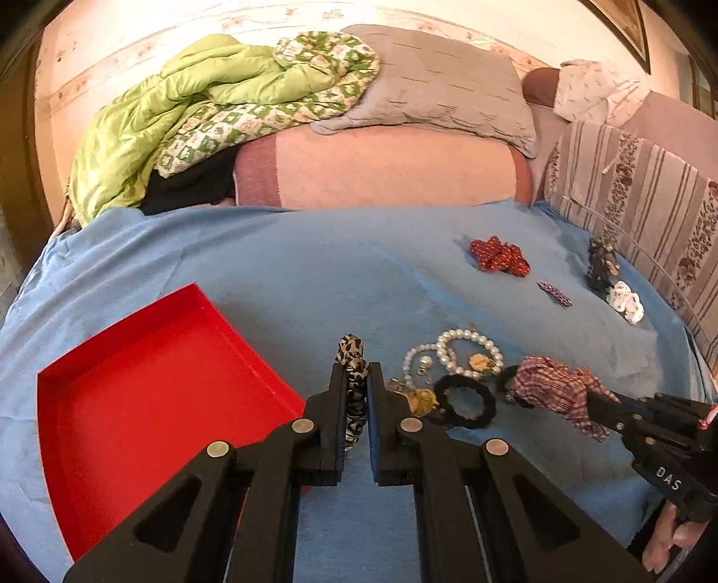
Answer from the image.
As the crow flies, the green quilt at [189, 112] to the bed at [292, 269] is 52.1 centimeters.
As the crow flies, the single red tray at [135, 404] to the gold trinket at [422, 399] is 25.4 centimeters.
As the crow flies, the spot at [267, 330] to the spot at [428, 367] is 16.4 centimeters.
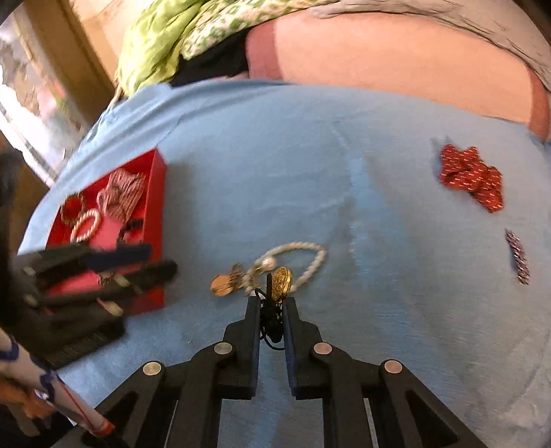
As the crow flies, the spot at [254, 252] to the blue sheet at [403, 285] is 13.3 centimeters.
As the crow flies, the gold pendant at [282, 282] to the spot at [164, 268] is 8.5 centimeters.
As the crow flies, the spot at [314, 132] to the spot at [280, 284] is 24.5 centimeters.
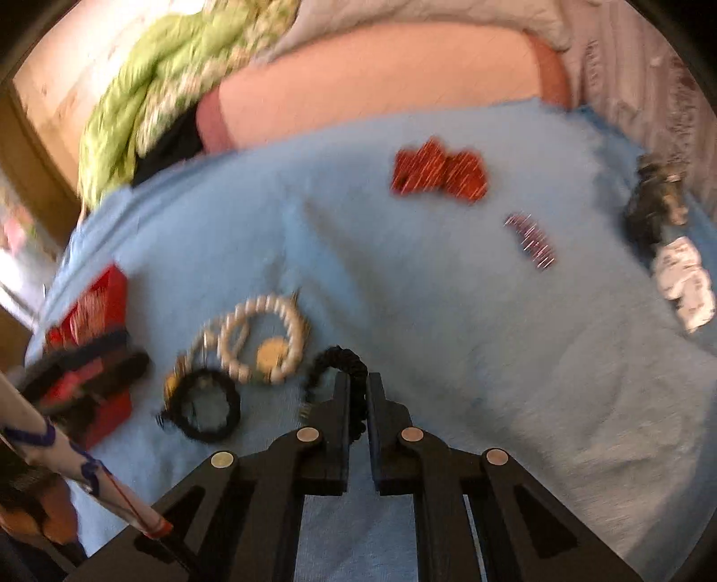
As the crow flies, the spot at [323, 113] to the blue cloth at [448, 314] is 45.6 centimeters.
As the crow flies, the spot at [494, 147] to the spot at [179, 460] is 45.1 centimeters.
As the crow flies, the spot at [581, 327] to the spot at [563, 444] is 7.9 centimeters.
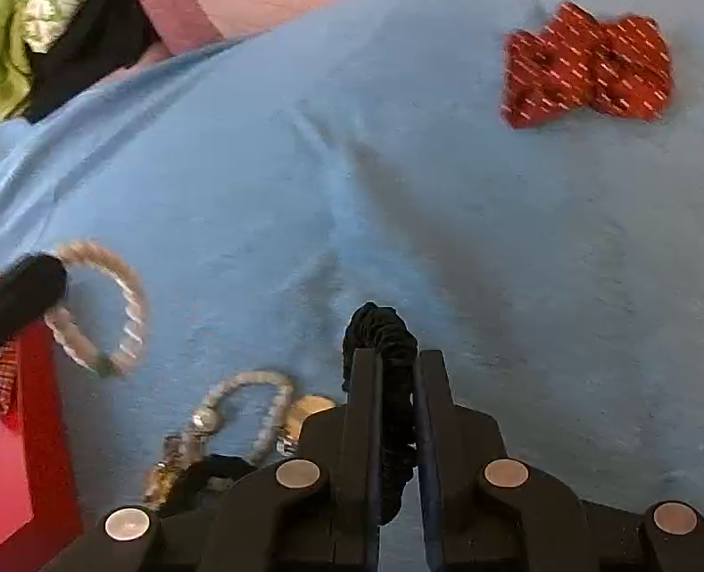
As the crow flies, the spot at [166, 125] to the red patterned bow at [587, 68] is 39.2 centimeters.
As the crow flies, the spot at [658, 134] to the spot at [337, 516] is 23.2 centimeters.
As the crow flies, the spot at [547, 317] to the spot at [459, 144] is 11.9 centimeters.
